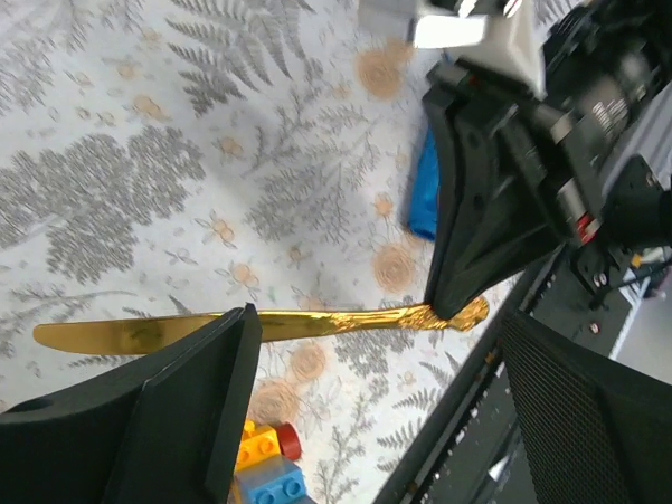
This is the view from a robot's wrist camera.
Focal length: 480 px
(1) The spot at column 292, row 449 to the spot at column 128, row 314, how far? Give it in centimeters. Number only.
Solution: 13.8
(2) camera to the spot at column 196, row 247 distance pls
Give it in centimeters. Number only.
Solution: 34.2
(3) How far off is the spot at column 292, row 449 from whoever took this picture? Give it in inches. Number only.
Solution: 12.8
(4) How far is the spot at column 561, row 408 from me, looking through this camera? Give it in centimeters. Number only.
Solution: 9.4
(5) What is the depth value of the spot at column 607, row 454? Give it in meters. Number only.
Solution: 0.075
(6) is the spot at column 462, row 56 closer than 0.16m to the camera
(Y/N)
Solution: N
